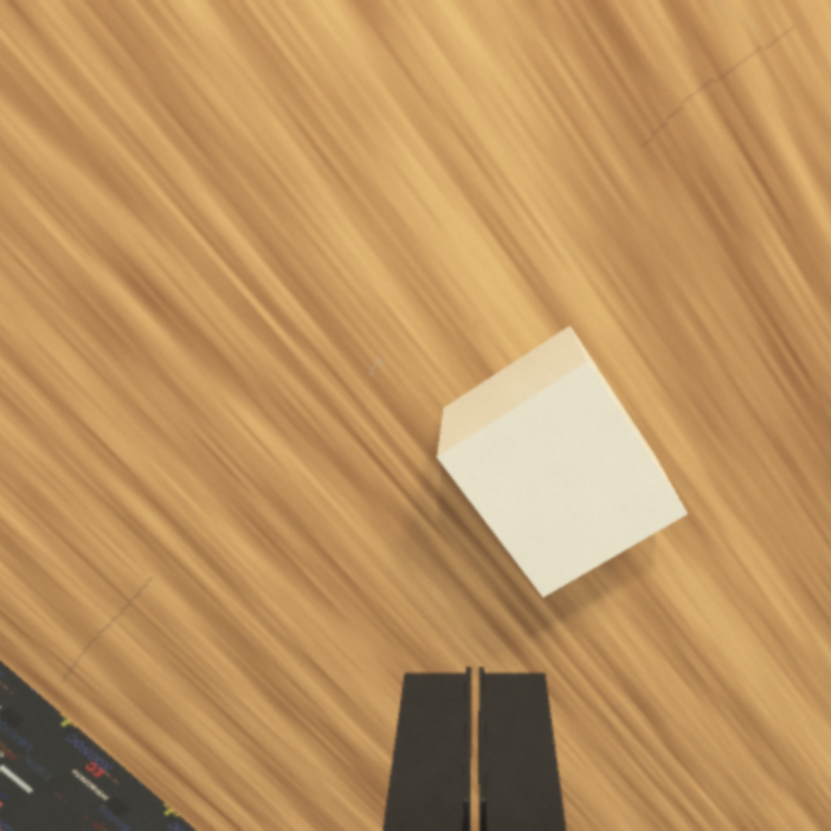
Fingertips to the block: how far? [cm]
The block is 6.0 centimetres away.

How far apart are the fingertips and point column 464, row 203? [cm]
Roughly 11.2 centimetres.

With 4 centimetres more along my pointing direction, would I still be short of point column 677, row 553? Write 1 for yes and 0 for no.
1

